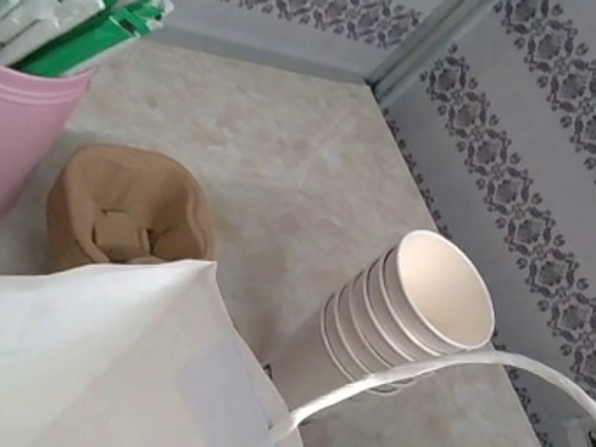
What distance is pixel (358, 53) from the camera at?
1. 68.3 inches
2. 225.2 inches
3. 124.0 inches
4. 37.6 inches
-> 4.
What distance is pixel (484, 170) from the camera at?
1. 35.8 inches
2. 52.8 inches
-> 1.
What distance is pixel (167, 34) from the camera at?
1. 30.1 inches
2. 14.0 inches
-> 1.
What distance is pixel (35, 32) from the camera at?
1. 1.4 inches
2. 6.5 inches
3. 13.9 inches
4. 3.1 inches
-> 3.
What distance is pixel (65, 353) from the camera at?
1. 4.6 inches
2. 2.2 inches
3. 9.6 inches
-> 3.
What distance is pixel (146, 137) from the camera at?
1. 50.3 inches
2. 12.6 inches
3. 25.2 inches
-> 3.
